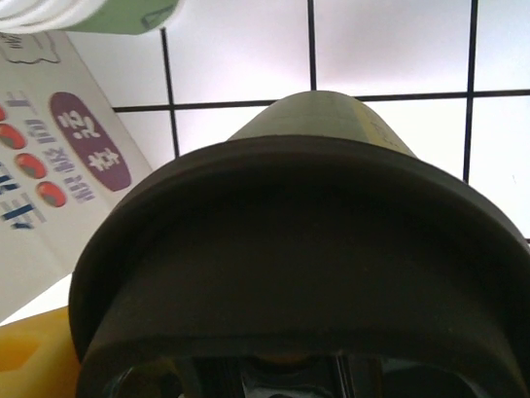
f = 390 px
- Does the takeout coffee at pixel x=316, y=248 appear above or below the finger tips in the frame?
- The takeout coffee at pixel x=316, y=248 appears above the finger tips in the frame.
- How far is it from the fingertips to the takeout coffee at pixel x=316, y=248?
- About 49 mm from the takeout coffee at pixel x=316, y=248.
